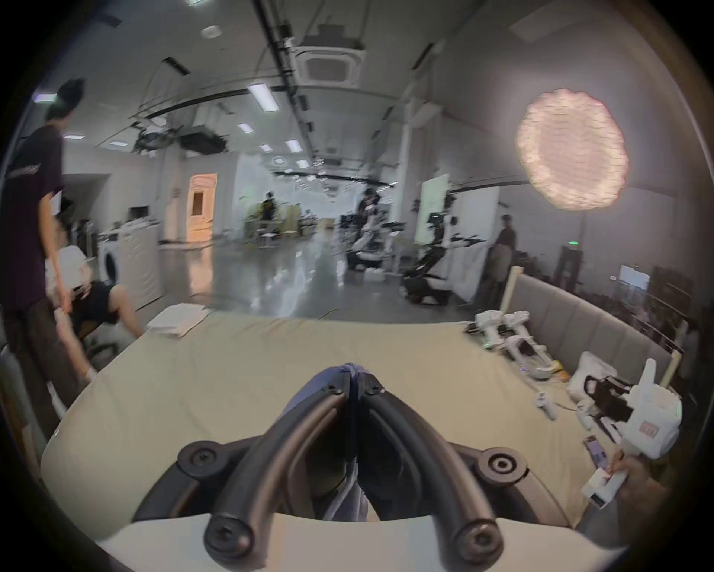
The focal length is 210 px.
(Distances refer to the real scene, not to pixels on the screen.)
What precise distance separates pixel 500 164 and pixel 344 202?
600.8 centimetres

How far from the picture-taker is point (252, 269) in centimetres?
360.7

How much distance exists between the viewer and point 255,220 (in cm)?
593.0

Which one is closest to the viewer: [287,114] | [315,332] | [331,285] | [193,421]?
[193,421]

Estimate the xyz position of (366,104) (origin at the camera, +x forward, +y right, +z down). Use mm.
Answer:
(4753, 270, -5453)

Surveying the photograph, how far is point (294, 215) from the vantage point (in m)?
6.359

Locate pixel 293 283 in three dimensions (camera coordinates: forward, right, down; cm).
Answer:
(309.7, -97.2, -4.8)

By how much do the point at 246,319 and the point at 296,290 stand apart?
76.94 inches

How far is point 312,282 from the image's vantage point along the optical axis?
322.5 cm

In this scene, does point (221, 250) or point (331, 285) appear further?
point (221, 250)

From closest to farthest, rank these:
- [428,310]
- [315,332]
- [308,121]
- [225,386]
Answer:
[225,386] < [315,332] < [428,310] < [308,121]

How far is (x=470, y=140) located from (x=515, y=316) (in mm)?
7444

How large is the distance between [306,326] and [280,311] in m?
1.394

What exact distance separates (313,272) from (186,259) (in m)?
3.149

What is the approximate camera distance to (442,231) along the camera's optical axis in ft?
8.505

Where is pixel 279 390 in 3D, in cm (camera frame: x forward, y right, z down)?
(55.4, -23.4, 30.8)

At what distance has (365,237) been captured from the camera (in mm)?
4046

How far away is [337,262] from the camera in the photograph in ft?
15.213

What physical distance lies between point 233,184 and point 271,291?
16.004 ft

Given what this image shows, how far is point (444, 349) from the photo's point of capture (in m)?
0.880

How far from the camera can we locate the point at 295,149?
6014 mm

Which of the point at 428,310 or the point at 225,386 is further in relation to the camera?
the point at 428,310

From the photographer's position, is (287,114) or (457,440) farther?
(287,114)
